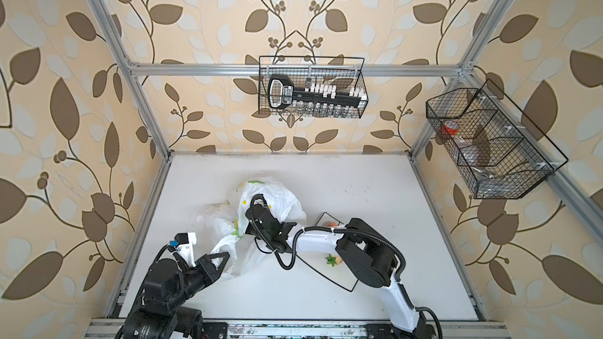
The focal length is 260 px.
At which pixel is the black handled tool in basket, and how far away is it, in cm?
(282, 93), 85.9 cm
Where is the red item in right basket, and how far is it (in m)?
(449, 130), 0.906 m
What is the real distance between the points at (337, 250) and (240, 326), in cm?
44.2
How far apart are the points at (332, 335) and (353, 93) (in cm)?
74.2
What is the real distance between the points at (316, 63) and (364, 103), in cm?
23.3
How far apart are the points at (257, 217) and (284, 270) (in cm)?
15.4
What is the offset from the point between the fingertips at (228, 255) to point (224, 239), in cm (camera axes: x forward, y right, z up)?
-1.3, -0.9, 4.5
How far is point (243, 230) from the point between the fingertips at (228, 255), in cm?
8.7
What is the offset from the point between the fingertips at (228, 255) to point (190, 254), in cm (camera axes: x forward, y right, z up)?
-7.0, -8.2, 2.2
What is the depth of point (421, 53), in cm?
90.3
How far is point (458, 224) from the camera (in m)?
0.98
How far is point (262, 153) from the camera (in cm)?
124.4
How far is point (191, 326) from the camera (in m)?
0.65
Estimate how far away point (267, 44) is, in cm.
88.2
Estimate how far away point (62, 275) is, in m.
0.68
